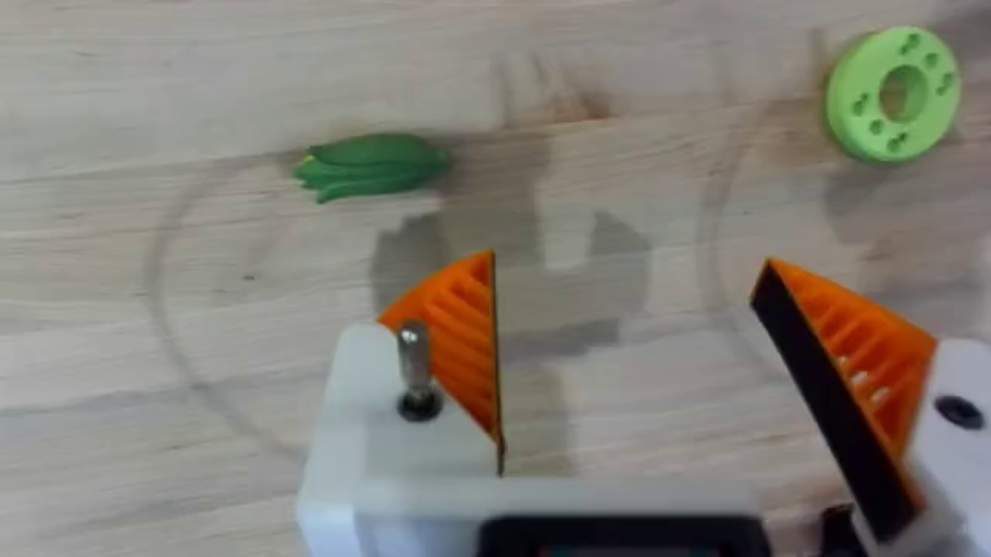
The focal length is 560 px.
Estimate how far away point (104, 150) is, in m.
0.35
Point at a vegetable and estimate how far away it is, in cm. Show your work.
Location: (372, 163)
Edge pixels: (295, 175), (447, 155)
Span in the image = √((447 - 295)² + (175 - 155)²) = 153 px
Actual span ≈ 9.8 cm
Distance = focal length · actual span / span in the image = 560 · 9.8 / 153 = 35.9 cm
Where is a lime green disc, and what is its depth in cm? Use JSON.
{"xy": [895, 93], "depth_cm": 40.4}
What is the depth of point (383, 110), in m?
0.38
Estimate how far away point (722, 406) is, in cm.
41.5
